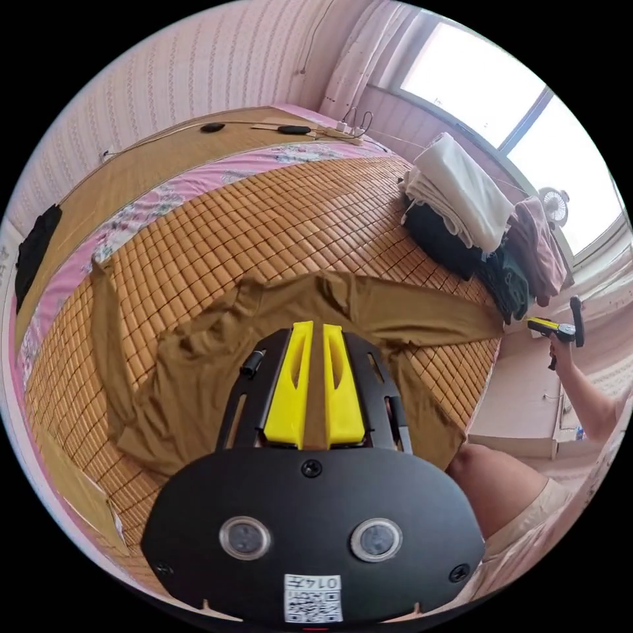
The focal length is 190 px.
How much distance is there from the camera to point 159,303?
0.323 metres

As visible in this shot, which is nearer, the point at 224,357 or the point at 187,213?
the point at 224,357

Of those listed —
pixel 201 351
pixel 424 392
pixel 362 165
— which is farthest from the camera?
pixel 362 165

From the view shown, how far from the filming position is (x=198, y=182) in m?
0.457

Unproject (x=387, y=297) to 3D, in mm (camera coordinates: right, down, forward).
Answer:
(172, -62, 449)

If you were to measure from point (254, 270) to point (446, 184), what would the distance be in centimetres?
60.9

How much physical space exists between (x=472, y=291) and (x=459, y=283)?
0.086 metres

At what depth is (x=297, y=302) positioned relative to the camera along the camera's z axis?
40.0 centimetres

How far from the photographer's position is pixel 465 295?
574 millimetres

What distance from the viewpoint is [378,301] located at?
1.442 ft

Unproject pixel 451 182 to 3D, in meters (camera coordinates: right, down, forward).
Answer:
(0.394, -0.414, 0.374)

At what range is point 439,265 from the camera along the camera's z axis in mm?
581

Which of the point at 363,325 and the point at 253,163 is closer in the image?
the point at 363,325

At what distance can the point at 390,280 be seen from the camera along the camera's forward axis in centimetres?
47.5

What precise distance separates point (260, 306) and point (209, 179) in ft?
1.822

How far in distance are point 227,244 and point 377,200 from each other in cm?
57.3

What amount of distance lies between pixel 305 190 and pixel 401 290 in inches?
17.85

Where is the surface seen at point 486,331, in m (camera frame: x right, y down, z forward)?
(0.657, 0.039, 0.554)

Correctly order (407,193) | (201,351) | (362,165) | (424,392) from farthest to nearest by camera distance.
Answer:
(362,165), (407,193), (424,392), (201,351)

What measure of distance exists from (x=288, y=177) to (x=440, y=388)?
83.4cm

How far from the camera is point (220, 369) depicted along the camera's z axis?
30.8cm

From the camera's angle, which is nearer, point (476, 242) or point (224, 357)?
point (224, 357)

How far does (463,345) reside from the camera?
49.4 centimetres
